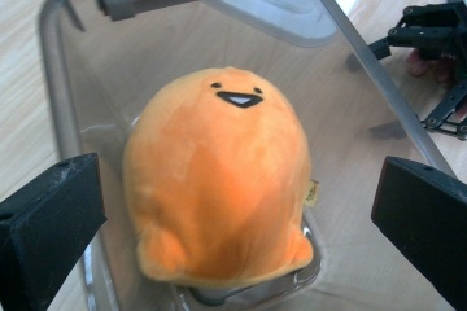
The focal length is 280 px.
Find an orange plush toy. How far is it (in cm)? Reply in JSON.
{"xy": [222, 175], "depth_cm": 14.4}
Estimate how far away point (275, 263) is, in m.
0.162
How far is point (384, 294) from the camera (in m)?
0.228
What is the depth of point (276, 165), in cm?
15.2
